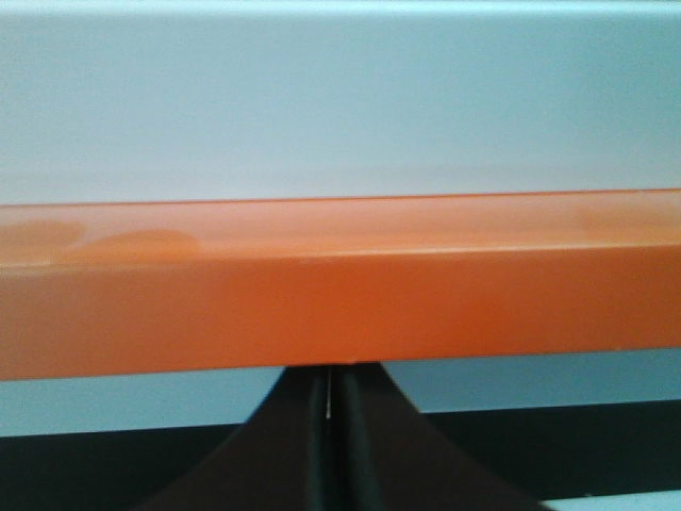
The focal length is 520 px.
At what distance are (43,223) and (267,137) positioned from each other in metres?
0.05

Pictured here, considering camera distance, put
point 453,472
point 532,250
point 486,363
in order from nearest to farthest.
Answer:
1. point 453,472
2. point 532,250
3. point 486,363

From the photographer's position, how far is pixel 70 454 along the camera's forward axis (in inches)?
6.61

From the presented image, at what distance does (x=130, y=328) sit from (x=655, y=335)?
92 millimetres

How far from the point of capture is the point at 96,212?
0.11m

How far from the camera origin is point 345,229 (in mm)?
97

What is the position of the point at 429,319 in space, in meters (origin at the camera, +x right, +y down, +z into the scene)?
(0.018, 0.015, 0.090)

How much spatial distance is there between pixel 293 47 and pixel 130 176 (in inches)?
1.70

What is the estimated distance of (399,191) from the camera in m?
0.12

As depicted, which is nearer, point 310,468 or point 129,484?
point 310,468

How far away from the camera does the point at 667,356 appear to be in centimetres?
17.1

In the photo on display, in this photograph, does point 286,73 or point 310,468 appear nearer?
point 310,468

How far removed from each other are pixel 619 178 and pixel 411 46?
5.7 centimetres

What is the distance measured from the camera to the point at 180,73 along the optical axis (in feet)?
0.33

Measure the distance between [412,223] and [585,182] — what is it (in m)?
0.05

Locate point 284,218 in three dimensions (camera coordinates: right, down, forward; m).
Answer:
(-0.008, -0.002, 0.104)

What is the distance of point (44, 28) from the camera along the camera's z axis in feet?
0.32

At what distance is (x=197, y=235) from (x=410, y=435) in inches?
1.89

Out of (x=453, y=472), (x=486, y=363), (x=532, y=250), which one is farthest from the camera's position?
(x=486, y=363)

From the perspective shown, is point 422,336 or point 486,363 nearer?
point 422,336

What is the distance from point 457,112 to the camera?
10.9cm

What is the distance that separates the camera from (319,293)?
0.288 ft

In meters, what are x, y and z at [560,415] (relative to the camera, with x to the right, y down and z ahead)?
(0.079, 0.062, 0.179)
